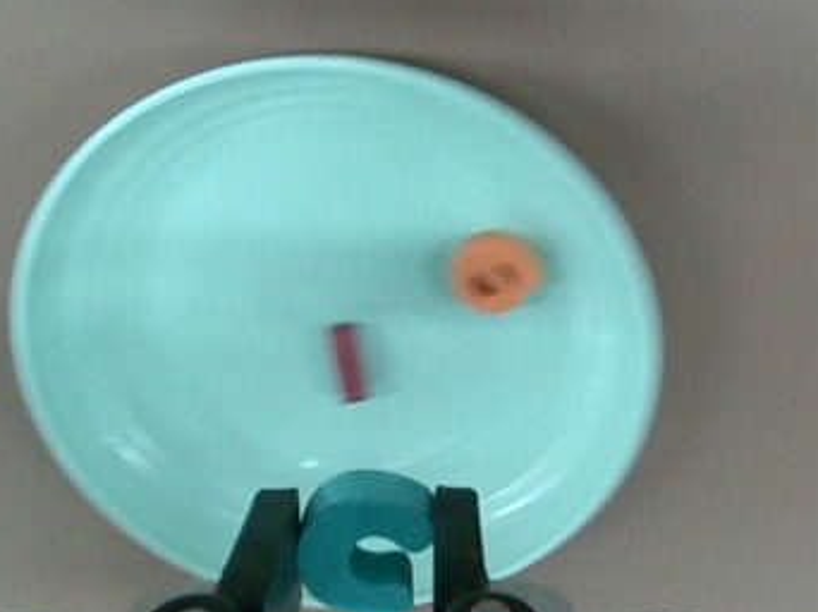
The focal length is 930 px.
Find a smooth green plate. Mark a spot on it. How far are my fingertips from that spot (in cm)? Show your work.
Where the fingertips would meet: at (363, 542), depth ≈ 16.4 cm
Smooth green plate: at (273, 199), depth ≈ 28.6 cm
Ahead = object depth − fingertip depth = 28.6 − 16.4 = 12.2 cm
Right of the fingertips ≈ -3.5 cm
Down from the fingertips ≈ -6.0 cm
Total distance = √(ahead² + right² + down²) = √(12.2² + (-3.5)² + (-6.0)²) = 14.0 cm
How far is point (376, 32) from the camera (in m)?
0.271
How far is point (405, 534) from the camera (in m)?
0.145
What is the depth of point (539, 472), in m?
0.310
